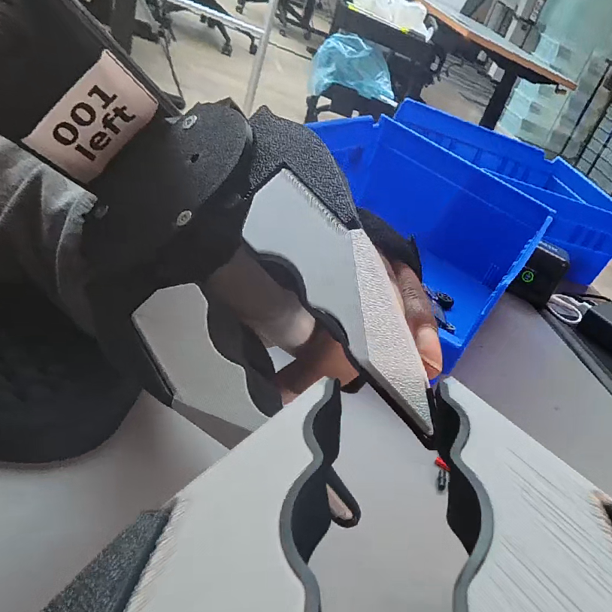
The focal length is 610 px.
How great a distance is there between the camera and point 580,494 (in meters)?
0.087

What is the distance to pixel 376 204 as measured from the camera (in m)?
0.718

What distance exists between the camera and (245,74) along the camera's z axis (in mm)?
4181

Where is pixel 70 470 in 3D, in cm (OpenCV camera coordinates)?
(-11.0, 8.1, 29.7)

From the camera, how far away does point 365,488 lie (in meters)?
0.343

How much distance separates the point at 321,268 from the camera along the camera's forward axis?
17.5 cm

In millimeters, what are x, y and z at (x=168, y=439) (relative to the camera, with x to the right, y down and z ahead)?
(-72, 75, 334)

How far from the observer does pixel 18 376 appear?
0.317 m

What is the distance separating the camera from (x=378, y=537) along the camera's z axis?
31.2 centimetres

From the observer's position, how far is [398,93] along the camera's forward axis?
287.9 cm

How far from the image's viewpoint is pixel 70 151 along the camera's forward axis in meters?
0.233
